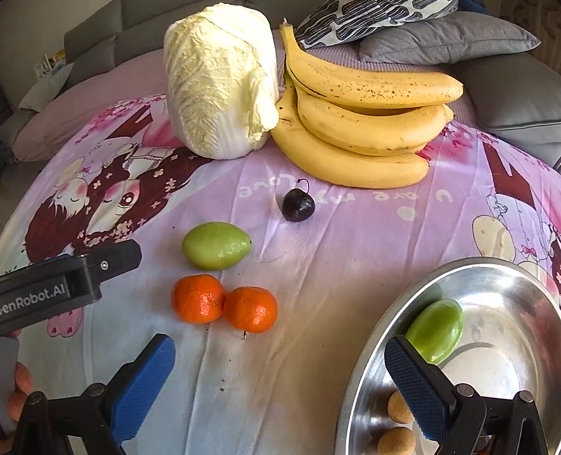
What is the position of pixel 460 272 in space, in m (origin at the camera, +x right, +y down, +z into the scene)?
(0.132, 0.028, 0.149)

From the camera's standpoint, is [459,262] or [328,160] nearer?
[459,262]

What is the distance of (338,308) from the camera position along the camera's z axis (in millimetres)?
173

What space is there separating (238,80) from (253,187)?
4.10 inches

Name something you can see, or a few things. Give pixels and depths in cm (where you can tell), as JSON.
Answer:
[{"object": "dark cherry", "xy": [298, 206], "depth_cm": 21.1}, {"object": "steel bowl", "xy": [508, 329]}, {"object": "green fruit", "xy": [216, 246], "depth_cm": 18.2}, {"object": "napa cabbage", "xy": [222, 90], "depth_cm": 18.1}]

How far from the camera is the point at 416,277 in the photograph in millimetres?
177

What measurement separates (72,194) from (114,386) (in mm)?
352

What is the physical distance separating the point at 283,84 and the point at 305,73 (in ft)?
0.148

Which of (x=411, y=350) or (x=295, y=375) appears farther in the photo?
(x=295, y=375)

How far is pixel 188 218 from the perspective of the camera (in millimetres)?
234

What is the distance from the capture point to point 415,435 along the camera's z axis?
0.370 ft

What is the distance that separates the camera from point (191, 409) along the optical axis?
137mm

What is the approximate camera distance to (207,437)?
0.124 m

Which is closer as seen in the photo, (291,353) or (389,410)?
(389,410)

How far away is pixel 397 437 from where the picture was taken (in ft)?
0.341

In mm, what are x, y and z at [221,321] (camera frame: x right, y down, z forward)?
(-45, 70, 177)

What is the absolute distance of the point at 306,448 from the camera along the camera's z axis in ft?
0.384

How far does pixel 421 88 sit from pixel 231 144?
0.634 feet
